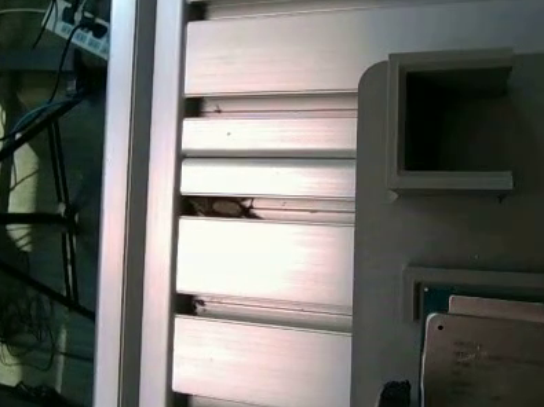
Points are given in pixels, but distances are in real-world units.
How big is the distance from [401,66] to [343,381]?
125mm

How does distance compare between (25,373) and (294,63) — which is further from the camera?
(25,373)

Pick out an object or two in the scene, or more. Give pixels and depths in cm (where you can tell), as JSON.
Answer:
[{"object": "small square pocket", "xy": [449, 125], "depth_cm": 19.2}, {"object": "ribbed aluminium table", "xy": [270, 256], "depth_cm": 22.7}, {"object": "cpu", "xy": [496, 377]}]

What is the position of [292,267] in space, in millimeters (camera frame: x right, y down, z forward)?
(9, 26, 225)

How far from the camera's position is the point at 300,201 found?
0.229m

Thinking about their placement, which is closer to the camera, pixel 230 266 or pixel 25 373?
pixel 230 266

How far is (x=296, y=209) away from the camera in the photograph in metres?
0.229

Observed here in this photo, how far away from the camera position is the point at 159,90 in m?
0.247

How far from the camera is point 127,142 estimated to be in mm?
247

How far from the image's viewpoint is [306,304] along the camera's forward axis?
0.226 meters

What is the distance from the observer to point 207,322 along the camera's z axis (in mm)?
233

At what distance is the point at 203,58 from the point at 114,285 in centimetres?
10.7

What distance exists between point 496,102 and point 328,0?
78mm

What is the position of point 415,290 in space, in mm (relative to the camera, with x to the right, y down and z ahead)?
(48, 30, 185)

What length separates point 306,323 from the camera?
0.228m

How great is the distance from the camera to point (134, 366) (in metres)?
0.244

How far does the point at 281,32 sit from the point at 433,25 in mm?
60
